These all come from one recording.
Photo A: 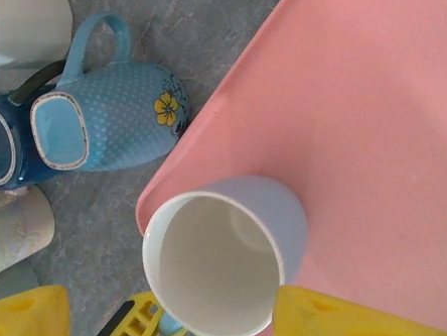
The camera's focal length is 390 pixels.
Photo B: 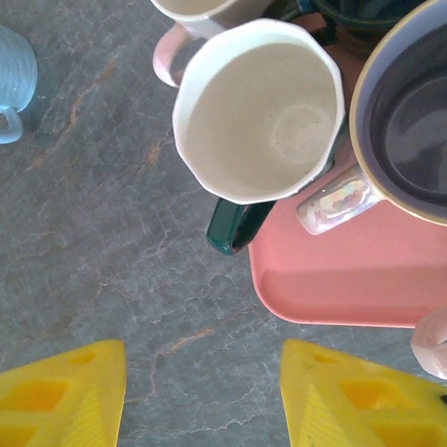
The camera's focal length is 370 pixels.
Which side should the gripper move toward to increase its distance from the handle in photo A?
Right.

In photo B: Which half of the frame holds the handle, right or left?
Right.

